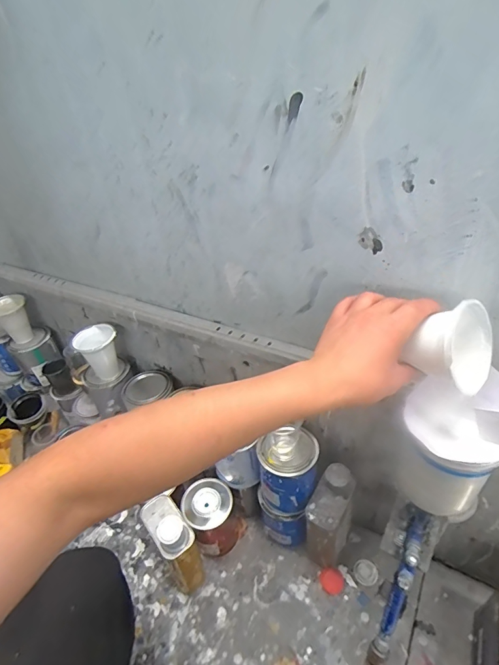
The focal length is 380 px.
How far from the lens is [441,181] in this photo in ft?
1.239

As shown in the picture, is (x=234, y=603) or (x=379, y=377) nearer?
(x=379, y=377)

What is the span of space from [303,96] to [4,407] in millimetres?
1089

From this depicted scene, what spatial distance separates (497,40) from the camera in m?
0.303

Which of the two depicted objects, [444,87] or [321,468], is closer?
[444,87]

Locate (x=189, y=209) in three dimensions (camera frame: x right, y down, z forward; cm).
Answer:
(-8.9, -18.2, 56.6)

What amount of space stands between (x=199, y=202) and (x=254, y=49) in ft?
0.655

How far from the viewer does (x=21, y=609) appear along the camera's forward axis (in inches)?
19.32

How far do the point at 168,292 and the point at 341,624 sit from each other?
68.7 cm

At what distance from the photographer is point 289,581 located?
2.497 feet

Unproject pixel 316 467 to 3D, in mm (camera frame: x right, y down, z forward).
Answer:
(122, 246, 698)

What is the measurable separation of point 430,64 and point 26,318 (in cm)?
102.2

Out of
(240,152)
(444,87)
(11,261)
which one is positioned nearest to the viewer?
(444,87)

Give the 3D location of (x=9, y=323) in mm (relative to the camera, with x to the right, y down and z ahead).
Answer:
(-627, -23, 1000)

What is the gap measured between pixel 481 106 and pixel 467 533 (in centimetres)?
67.2

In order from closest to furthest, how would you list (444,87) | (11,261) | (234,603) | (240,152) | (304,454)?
(444,87), (240,152), (304,454), (234,603), (11,261)

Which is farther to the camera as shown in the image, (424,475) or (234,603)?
(234,603)

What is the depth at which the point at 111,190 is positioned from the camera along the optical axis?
635 mm

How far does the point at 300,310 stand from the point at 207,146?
0.253 meters

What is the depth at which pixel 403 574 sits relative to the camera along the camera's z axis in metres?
0.453

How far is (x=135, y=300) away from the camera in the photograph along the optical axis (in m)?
0.768

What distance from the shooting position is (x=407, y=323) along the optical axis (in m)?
0.363

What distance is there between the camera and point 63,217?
791 mm
